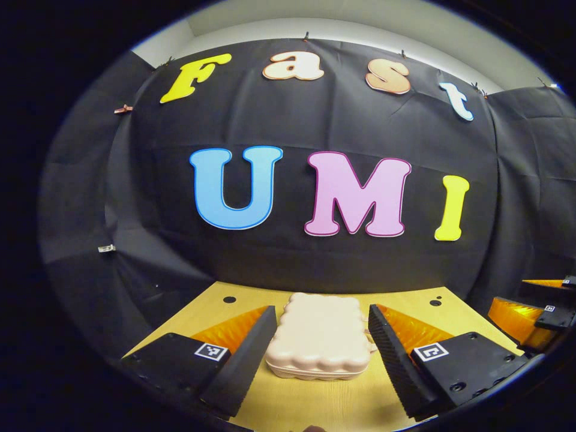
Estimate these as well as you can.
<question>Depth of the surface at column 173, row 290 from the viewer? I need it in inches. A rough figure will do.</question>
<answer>I'd estimate 25 inches.</answer>
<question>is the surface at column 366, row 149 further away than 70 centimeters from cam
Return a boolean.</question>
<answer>False</answer>
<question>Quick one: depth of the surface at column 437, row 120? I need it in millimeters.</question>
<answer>Somewhere near 444 millimeters.</answer>
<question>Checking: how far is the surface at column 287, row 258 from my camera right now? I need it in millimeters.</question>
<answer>I'd say 590 millimeters.</answer>
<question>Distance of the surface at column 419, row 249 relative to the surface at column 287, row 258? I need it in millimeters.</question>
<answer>~450 millimeters</answer>
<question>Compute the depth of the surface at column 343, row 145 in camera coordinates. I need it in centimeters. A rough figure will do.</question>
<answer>It's about 51 centimeters away.</answer>
